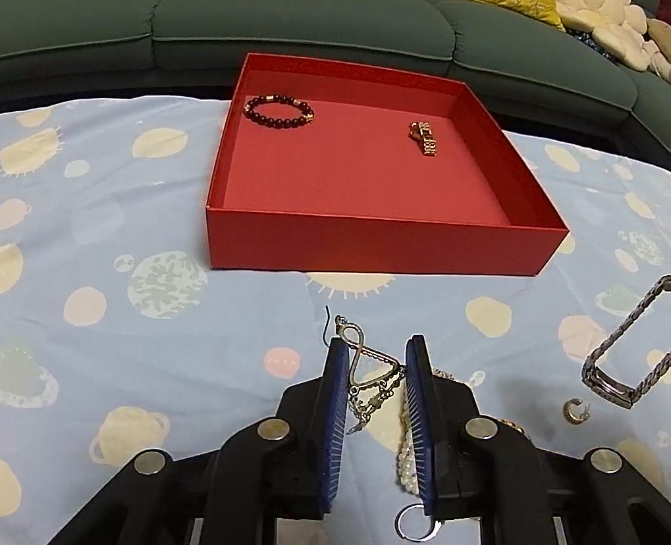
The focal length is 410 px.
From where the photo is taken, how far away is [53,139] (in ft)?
0.999

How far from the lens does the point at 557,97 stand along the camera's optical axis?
929mm

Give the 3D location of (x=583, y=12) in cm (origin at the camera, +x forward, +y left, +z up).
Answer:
(107.6, -89.4, 96.4)

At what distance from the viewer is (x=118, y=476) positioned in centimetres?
6.6

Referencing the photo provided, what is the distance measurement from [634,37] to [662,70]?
190 mm

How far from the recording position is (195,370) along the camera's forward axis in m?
0.206

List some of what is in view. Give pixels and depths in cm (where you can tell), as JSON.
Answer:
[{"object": "silver earring", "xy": [371, 367]}, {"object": "red tray", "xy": [378, 242], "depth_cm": 24.4}, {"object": "tablecloth", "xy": [48, 230], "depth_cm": 24.5}]

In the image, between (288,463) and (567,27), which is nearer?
(288,463)

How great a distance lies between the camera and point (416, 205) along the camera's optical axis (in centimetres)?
32.3

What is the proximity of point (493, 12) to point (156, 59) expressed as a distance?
939 millimetres

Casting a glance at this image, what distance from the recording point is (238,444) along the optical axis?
7.8 cm

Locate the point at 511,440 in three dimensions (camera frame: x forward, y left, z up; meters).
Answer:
(0.072, -0.035, -0.035)

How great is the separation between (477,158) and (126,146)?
33.5cm

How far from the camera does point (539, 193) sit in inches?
11.19

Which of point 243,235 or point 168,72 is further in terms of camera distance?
point 168,72

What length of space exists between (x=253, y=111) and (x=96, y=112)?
167 millimetres

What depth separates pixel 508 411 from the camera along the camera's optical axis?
0.214m

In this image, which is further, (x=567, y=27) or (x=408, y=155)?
(x=567, y=27)
